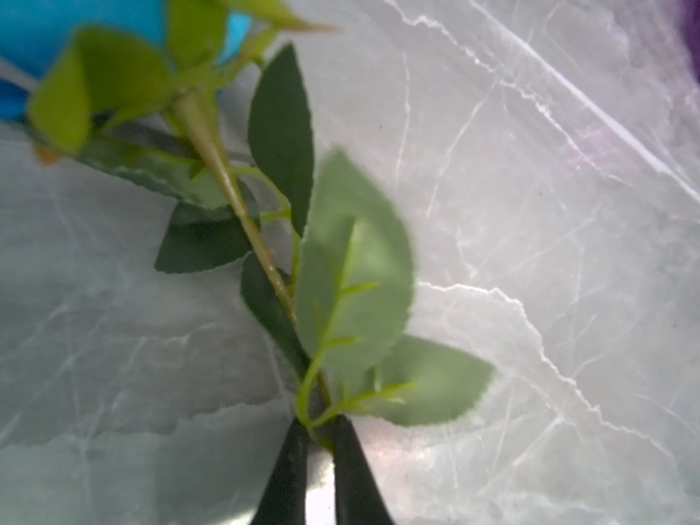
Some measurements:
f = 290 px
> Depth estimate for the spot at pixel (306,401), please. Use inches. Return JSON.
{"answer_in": 3.7}
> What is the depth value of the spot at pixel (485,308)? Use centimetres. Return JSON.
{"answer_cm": 12.0}
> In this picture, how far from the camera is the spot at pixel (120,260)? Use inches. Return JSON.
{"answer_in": 3.1}
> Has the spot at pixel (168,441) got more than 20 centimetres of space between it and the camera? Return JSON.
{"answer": false}
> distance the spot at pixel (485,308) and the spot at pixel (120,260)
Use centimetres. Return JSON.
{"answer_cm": 12.7}
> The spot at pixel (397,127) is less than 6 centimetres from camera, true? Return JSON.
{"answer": false}
